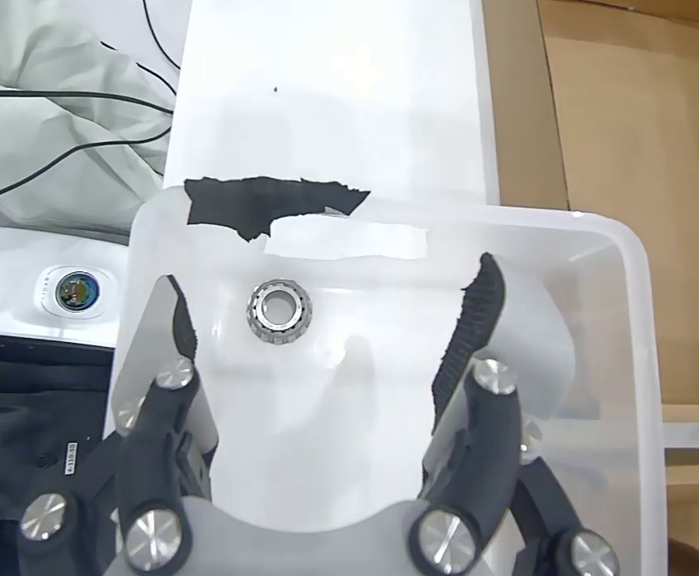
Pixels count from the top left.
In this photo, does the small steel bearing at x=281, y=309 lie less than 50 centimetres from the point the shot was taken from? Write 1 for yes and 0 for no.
1
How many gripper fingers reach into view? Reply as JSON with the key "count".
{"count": 2}
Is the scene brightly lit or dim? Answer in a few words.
Brightly lit
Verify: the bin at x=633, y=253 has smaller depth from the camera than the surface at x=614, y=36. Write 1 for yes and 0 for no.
1
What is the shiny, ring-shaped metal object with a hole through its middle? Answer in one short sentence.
It is a roller bearing.
